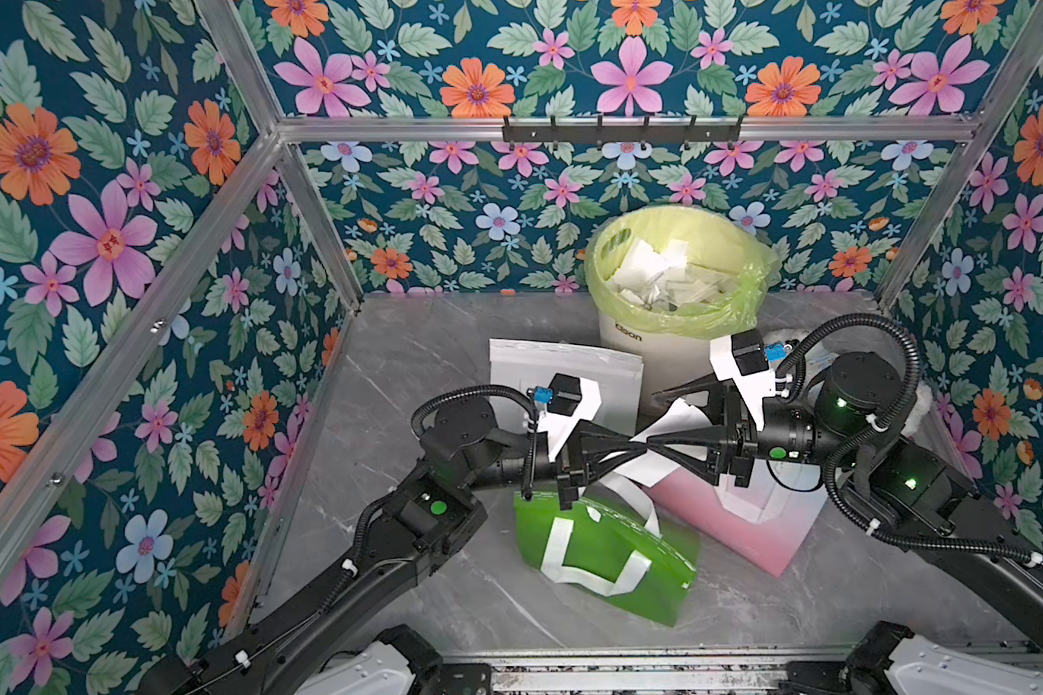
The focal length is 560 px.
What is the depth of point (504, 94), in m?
0.916
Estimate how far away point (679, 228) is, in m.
0.976
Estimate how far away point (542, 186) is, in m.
1.061
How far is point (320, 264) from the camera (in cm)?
114.9
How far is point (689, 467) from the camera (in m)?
0.543
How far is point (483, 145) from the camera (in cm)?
98.9
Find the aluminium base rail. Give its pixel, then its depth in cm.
(605, 691), 76.4 cm
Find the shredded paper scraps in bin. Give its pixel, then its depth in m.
(666, 278), 1.018 m
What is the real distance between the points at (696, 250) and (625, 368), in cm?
30.0
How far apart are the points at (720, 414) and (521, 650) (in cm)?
48.4
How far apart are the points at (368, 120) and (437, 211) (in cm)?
20.5
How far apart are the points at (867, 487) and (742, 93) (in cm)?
69.0
